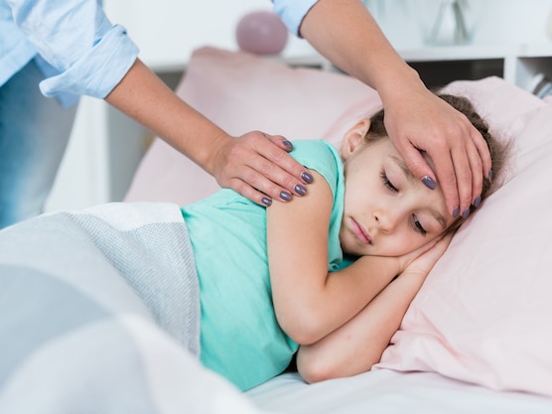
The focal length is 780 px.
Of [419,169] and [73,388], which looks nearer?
[73,388]

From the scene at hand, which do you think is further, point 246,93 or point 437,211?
point 246,93

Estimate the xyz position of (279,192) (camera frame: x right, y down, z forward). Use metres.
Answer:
(0.00, -0.02, 1.08)

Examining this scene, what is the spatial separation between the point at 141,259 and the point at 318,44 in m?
0.60

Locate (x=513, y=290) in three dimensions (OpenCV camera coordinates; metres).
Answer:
(0.30, 0.11, 1.00)

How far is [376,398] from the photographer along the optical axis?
917 millimetres

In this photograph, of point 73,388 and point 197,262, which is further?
point 197,262

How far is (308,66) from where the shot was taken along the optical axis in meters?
2.18

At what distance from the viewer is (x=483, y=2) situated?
208 cm

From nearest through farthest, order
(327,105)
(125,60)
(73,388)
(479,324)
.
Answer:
1. (73,388)
2. (479,324)
3. (125,60)
4. (327,105)

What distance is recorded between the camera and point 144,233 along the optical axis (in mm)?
1039

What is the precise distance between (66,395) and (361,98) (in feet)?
3.63

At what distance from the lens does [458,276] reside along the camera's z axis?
1.07 m

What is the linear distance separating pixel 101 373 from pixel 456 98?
78 centimetres

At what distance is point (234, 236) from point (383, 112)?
1.09ft

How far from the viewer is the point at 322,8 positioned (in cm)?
137

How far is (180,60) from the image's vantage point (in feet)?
10.1

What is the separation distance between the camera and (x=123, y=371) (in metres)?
0.68

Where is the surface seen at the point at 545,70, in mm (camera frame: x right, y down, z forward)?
(571, -288, 1673)

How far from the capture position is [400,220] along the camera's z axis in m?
1.12

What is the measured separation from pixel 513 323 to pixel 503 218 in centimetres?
17

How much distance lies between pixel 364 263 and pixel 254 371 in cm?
22

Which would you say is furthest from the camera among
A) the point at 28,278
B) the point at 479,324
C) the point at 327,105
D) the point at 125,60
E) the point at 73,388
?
the point at 327,105
